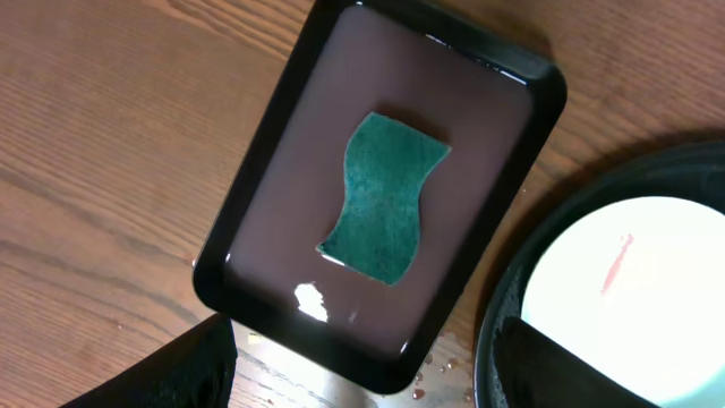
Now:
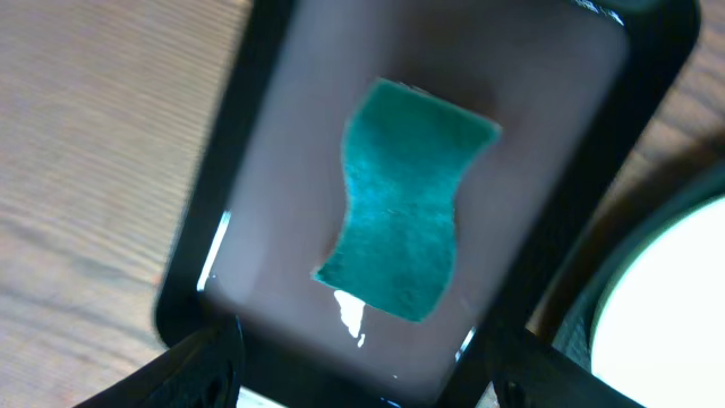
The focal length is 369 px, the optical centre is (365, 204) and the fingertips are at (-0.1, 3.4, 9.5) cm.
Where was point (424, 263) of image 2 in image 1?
[397, 241]
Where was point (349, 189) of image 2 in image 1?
[346, 187]
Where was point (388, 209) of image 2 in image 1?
[374, 200]
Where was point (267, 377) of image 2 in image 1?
[275, 329]
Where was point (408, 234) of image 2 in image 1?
[387, 219]
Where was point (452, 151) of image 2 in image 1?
[418, 163]
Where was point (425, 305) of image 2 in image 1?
[397, 272]
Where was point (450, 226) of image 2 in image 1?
[416, 215]
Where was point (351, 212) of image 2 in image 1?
[347, 203]
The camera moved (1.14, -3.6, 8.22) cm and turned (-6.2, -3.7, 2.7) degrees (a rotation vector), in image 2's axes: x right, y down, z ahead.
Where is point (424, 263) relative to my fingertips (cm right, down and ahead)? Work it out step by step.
Same point in image 1: (397, 241)
Lens distortion: small
With the camera's turn undone = (397, 241) rotated by (6.2, 3.7, -2.7) degrees = (422, 199)
Parallax in y = 199 - 263 = -64 px
Pixels from centre = 199 - 204 = -5 px
Depth = (focal length * move down - pixels from centre * move ahead) / parallax = (369 * (-3.6) - (-5) * 8.22) / (-64) = (-1328.4 - (-41.1)) / (-64) = -1287.3 / (-64) = 20.1 cm
Right of the camera = (x - centre x) * depth / focal length = (424 - 365) * 20.1 / 369 = 3.2 cm
Down from the camera = (y - centre y) * depth / focal length = (263 - 204) * 20.1 / 369 = 3.2 cm
Offset = (right, down, depth) - fingertips = (3.2, 3.2, 20.1) - (-0.1, 3.4, 9.5) = (3.3, -0.2, 10.6) cm
Would closing now pinch that exact spot? no
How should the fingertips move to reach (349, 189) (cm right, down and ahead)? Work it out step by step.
Same point in image 1: (346, 187)
Lens distortion: small
With the camera's turn undone = (346, 187) rotated by (6.2, 3.7, -2.7) degrees = (368, 147)
Parallax in y = 147 - 189 = -42 px
Pixels from centre = 147 - 204 = -57 px
Depth = (focal length * move down - pixels from centre * move ahead) / parallax = (369 * (-3.6) - (-57) * 8.22) / (-42) = (-1328.4 - (-468.54)) / (-42) = -859.86 / (-42) = 20.5 cm
Right of the camera = (x - centre x) * depth / focal length = (349 - 365) * 20.5 / 369 = -0.9 cm
Down from the camera = (y - centre y) * depth / focal length = (189 - 204) * 20.5 / 369 = -0.8 cm
Offset = (right, down, depth) - fingertips = (-0.9, -0.8, 20.5) - (-0.1, 3.4, 9.5) = (-0.8, -4.2, 11.0) cm
Would closing now pinch that exact spot? no
